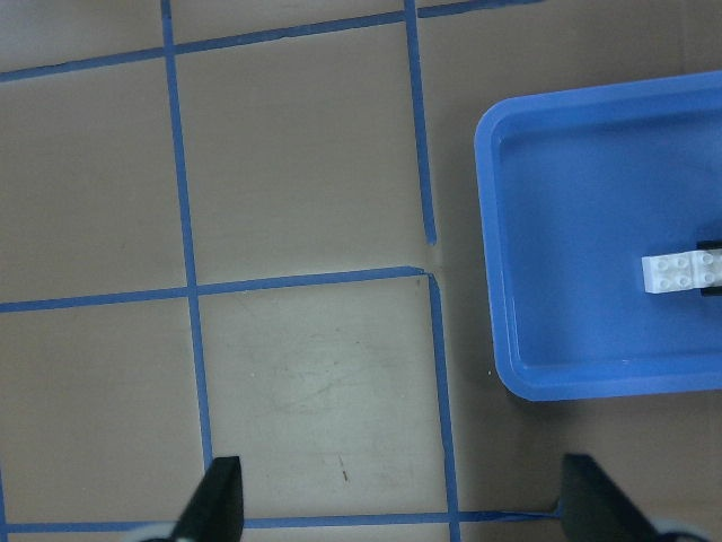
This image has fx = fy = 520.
Of point (x=216, y=438) and the blocks near (x=679, y=272), the one farther from the camera is point (x=216, y=438).
The camera's distance to point (x=527, y=372) comes out to 18.9 inches.
Point (x=87, y=359) has a depth from the camera of 21.4 inches.
From the viewpoint of this photo, point (x=530, y=218) is 19.1 inches away.
Point (x=141, y=454) appears at a camera distance of 21.3 inches.
The actual distance between the blocks near (x=679, y=272) and point (x=527, y=372) is close to 6.1 inches.
The camera depth at point (x=367, y=388) is 20.0 inches.
The depth of point (x=609, y=320) is 18.8 inches.
